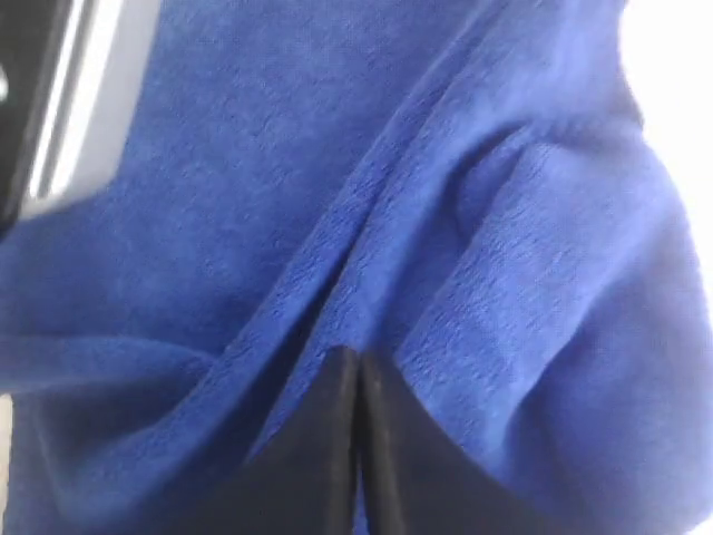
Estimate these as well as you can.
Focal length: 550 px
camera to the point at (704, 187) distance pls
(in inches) 7.4 in
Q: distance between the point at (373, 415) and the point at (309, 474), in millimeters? 20 mm
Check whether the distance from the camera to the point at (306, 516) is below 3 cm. no
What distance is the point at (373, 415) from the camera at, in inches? 3.5 in
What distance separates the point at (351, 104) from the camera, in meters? 0.194 m
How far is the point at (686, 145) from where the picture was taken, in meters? 0.191 m
